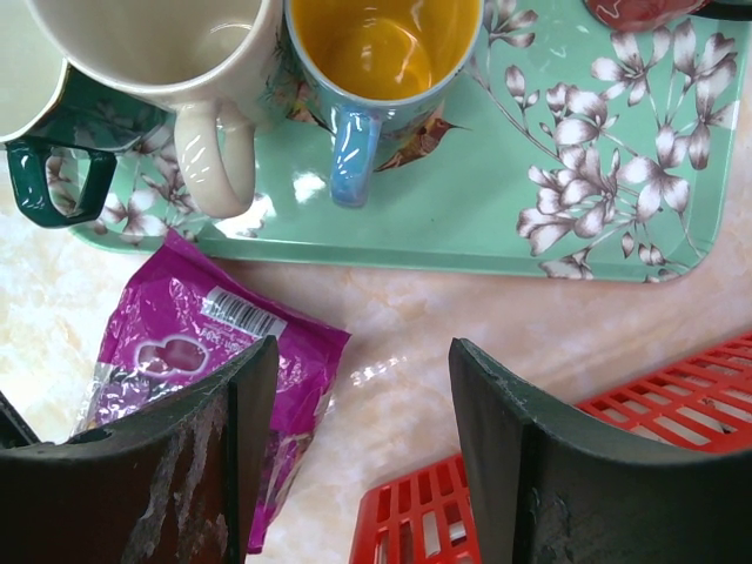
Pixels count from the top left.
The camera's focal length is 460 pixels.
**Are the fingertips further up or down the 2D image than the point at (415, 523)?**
In the 2D image, the fingertips appear further up.

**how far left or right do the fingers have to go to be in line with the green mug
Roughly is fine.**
Just about 133 mm to the left.

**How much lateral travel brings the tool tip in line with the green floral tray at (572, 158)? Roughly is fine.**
Around 141 mm to the right.

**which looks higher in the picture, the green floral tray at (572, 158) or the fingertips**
In the picture, the green floral tray at (572, 158) appears higher than the fingertips.

